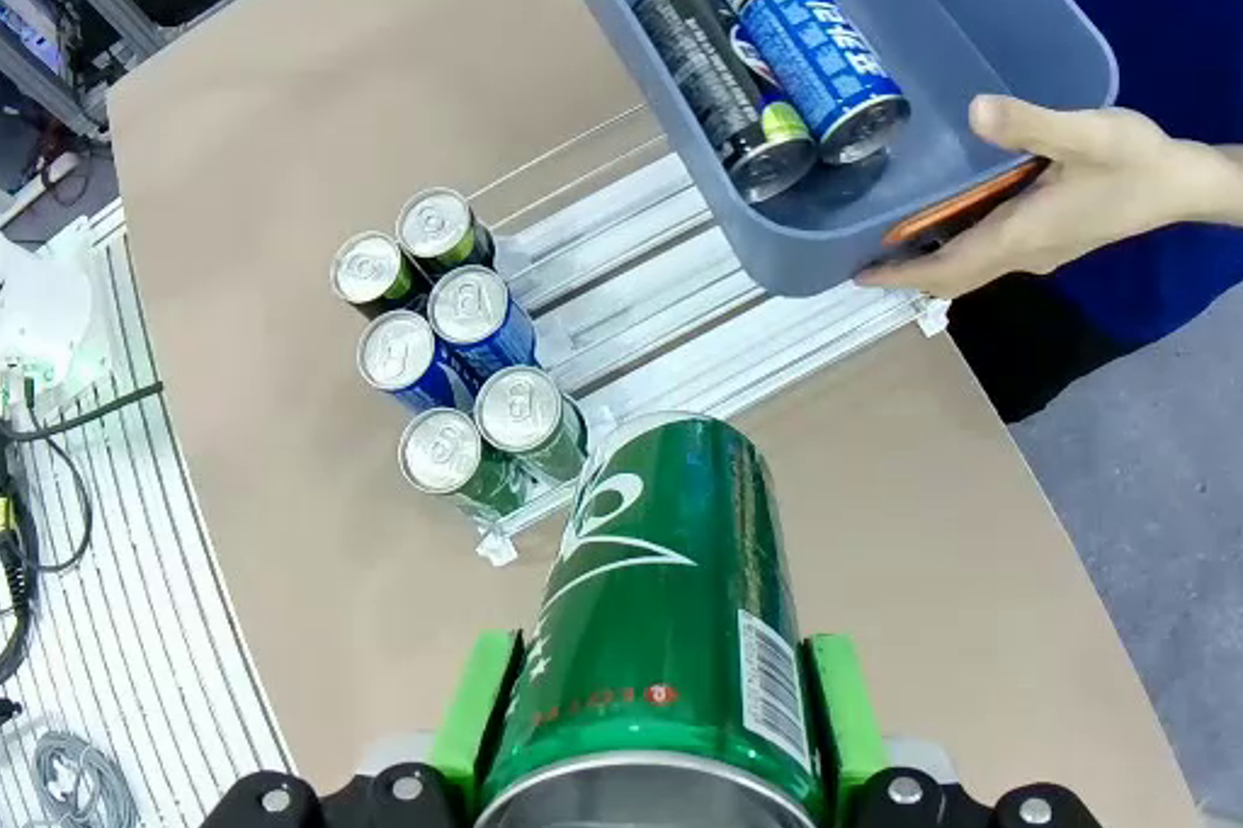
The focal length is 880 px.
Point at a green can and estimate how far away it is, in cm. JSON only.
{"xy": [651, 817], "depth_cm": 10.0}
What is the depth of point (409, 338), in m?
0.524
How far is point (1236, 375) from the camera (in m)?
1.463
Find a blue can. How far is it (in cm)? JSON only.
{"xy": [829, 69], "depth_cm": 37.3}
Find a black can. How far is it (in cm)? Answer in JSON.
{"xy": [758, 134], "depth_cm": 37.4}
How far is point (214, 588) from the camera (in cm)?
79.8
